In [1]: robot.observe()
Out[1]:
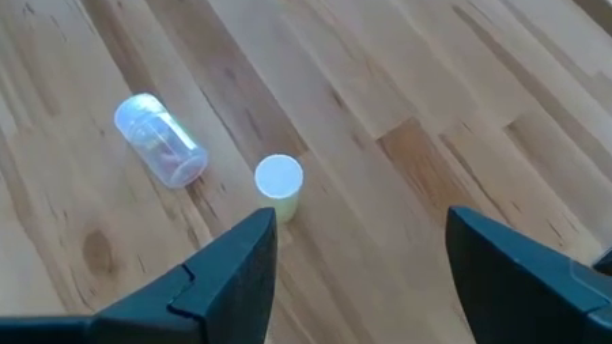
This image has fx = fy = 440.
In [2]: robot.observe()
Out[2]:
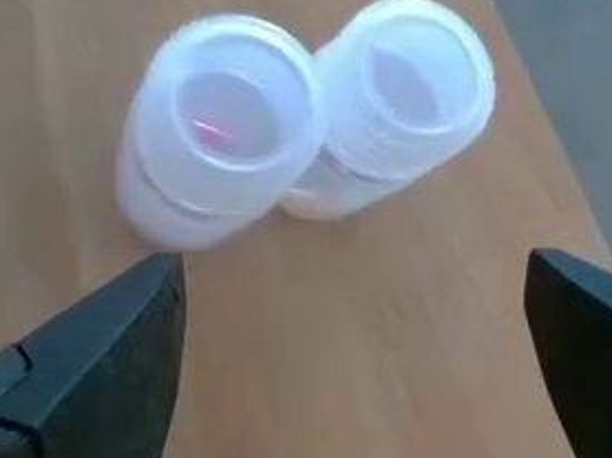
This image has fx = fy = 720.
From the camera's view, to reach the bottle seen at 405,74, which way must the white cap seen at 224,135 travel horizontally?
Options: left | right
right
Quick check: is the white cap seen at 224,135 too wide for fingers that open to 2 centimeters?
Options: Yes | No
Yes
